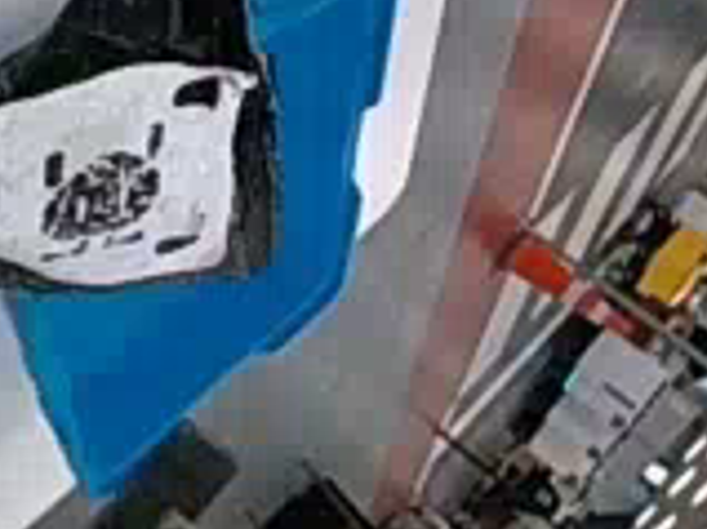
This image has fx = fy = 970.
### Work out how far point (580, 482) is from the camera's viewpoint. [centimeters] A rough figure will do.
845 centimeters or so.

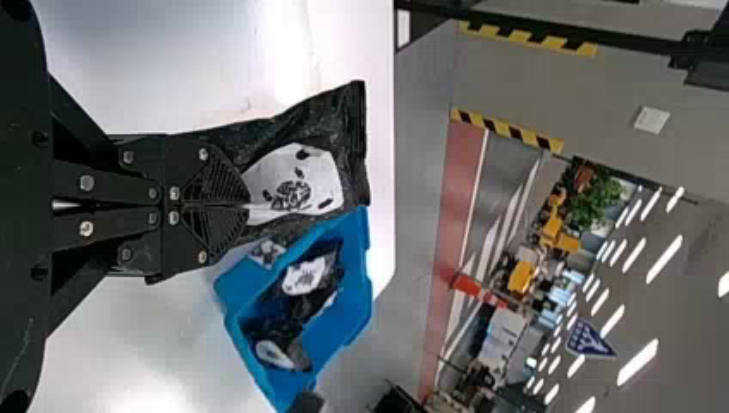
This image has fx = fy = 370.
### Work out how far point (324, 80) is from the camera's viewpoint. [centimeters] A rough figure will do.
46 centimeters or so.

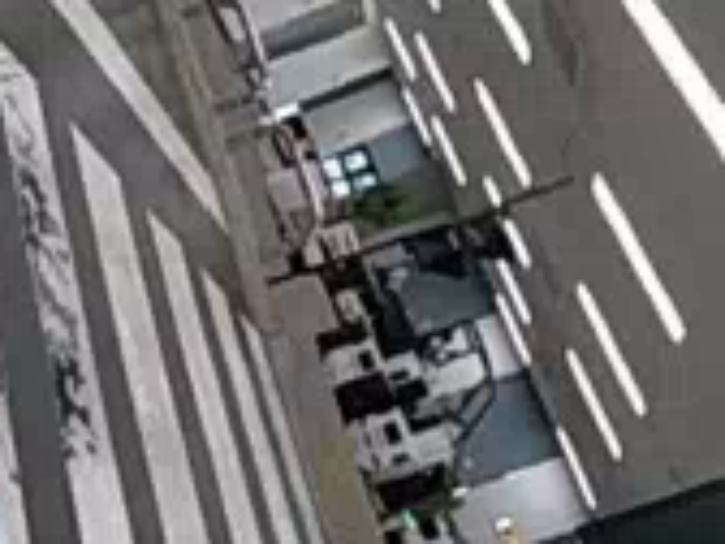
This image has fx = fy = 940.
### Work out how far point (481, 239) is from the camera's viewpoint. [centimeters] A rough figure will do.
762 centimeters or so.

